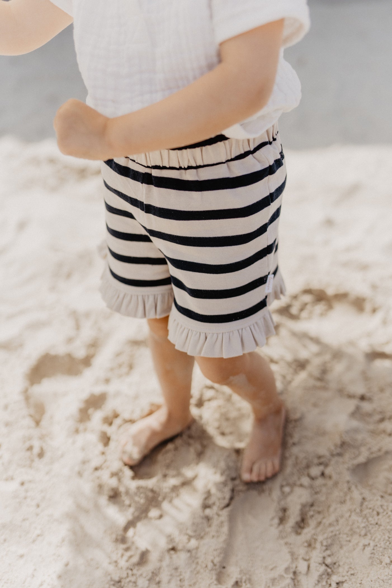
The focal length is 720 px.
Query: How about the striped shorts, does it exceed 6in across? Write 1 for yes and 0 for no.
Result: 1
